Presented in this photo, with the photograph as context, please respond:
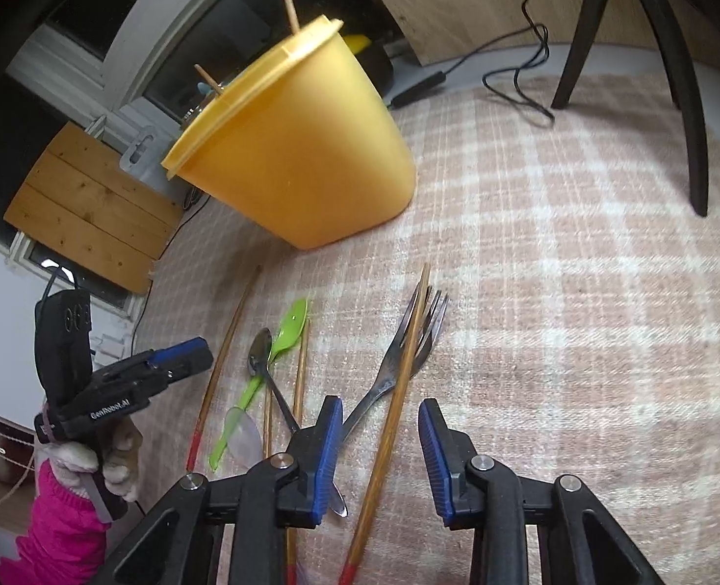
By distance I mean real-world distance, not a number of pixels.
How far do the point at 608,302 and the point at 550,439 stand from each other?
0.074 m

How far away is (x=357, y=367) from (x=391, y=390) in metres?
0.028

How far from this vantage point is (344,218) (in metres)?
0.213

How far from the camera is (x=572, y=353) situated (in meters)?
0.115

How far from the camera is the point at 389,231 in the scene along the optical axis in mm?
215

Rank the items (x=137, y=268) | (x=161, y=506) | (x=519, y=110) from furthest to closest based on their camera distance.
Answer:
(x=137, y=268)
(x=519, y=110)
(x=161, y=506)

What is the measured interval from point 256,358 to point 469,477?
0.199 meters

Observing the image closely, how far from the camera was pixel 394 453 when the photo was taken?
14.3 centimetres

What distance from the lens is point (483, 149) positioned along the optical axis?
202mm

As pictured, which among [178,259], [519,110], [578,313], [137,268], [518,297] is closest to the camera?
[578,313]

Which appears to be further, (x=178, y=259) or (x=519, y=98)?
(x=178, y=259)

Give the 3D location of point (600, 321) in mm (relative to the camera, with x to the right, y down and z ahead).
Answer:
(116, 11, 112)

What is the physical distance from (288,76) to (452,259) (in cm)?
13.8

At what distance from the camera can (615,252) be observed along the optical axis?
0.389ft

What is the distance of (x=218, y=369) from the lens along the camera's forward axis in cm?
26.3

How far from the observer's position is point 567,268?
133 millimetres

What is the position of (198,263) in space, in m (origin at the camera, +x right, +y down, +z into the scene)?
(-0.245, -0.050, 0.413)

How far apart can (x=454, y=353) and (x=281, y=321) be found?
0.144 meters

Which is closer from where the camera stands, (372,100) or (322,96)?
(322,96)

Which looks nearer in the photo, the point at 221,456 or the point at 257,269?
the point at 221,456

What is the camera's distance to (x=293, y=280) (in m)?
0.252

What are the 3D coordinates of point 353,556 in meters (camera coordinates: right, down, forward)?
(-0.006, 0.144, 0.120)

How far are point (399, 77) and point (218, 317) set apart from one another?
39.7 cm
